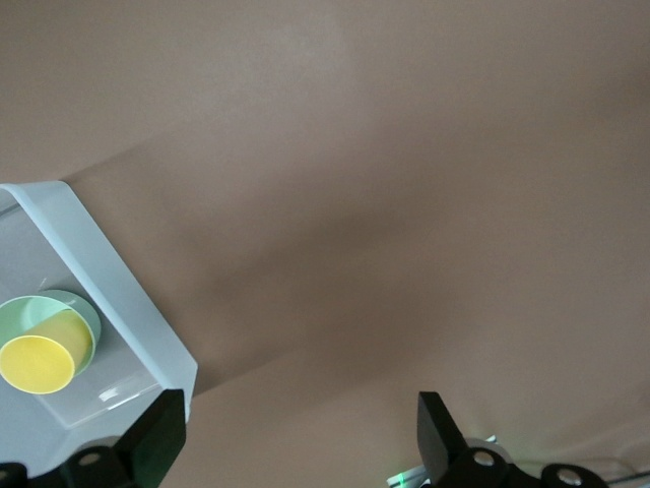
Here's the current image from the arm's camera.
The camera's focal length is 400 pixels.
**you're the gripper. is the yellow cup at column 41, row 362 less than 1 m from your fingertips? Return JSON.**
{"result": true}

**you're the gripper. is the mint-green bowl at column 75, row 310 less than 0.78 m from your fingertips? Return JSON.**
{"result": true}

